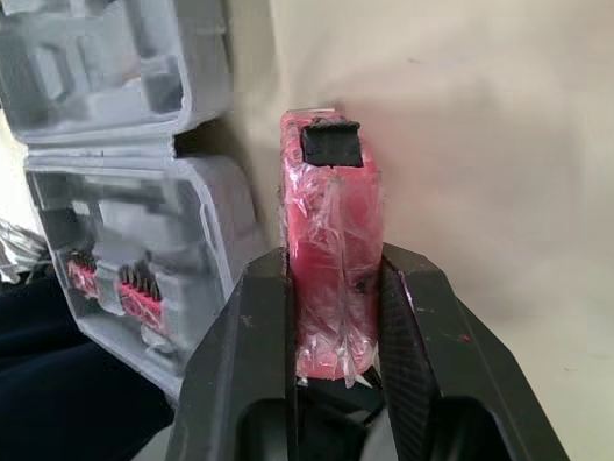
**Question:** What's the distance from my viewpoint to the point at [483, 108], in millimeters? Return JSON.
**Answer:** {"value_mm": 94}

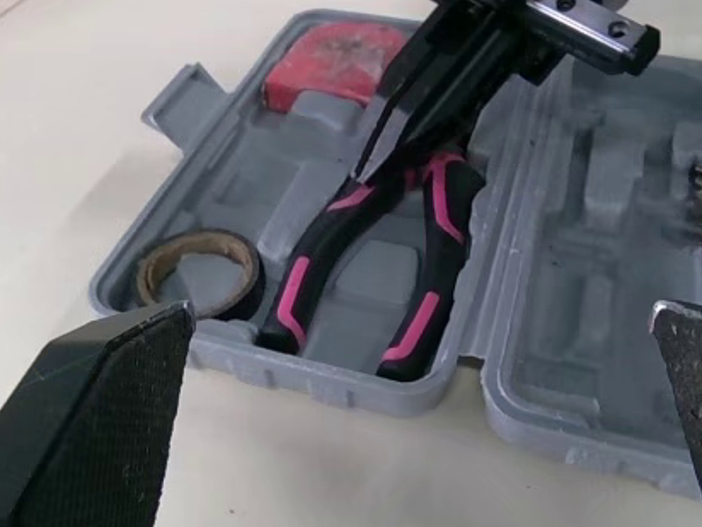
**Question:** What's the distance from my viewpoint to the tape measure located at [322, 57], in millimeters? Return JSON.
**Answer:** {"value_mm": 306}

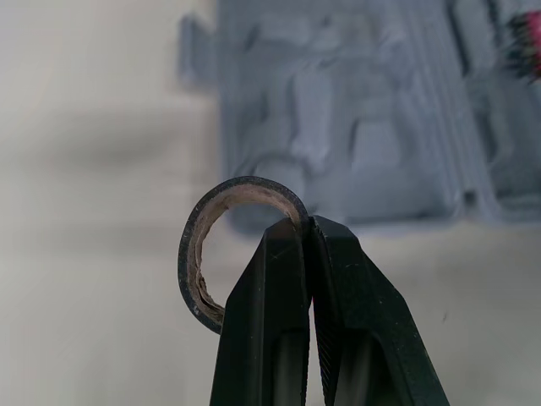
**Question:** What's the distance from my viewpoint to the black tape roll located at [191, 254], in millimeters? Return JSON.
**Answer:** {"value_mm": 88}

